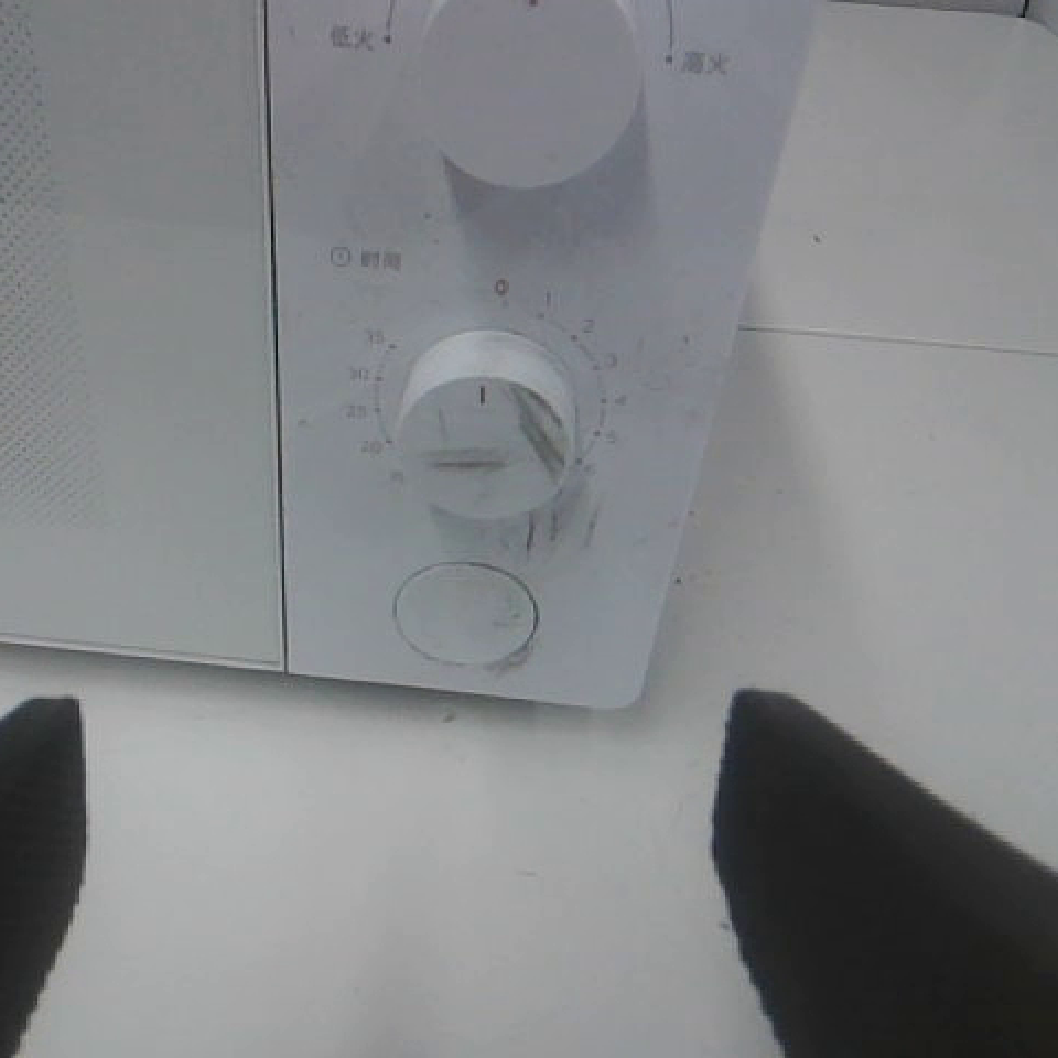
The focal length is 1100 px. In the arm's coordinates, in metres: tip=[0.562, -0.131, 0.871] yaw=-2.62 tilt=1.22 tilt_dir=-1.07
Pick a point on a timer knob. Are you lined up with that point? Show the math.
Timer knob: at (488, 419)
Where the gripper would land, going straight down: below the picture
Gap right in the picture: about 0.022 m
Gap up in the picture: about 0.104 m
Picture right, in the arm's axes = (cos(yaw), sin(yaw)) = (cos(-2.62), sin(-2.62)) = (-0.867, -0.498)
Picture up, in the arm's axes = (-sin(yaw), cos(yaw)) = (0.498, -0.867)
Move = gap right * picture right + gap up * picture up = 0.022 * (-0.867, -0.498) + 0.104 * (0.498, -0.867) = (0.033, -0.101) m
New position = tip + move = (0.562, -0.131) + (0.033, -0.101) = (0.595, -0.232) m
Length of the move = sqrt(0.033^2 + (-0.101)^2) = 0.106 m
Lined up (within 0.02 m)? 0.106 >= 0.02, so no
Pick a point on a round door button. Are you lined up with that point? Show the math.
Round door button: at (466, 616)
Where the gripper would land, going straight down: below the picture
Gap right in the picture: about 0.027 m
Gap up in the picture: about 0.117 m
Picture right, in the arm's axes = (cos(yaw), sin(yaw)) = (cos(-2.62), sin(-2.62)) = (-0.867, -0.498)
Picture up, in the arm's axes = (-sin(yaw), cos(yaw)) = (0.498, -0.867)
Move = gap right * picture right + gap up * picture up = 0.027 * (-0.867, -0.498) + 0.117 * (0.498, -0.867) = (0.035, -0.115) m
New position = tip + move = (0.562, -0.131) + (0.035, -0.115) = (0.597, -0.246) m
Length of the move = sqrt(0.035^2 + (-0.115)^2) = 0.120 m
Lined up (within 0.02 m)? 0.120 >= 0.02, so no
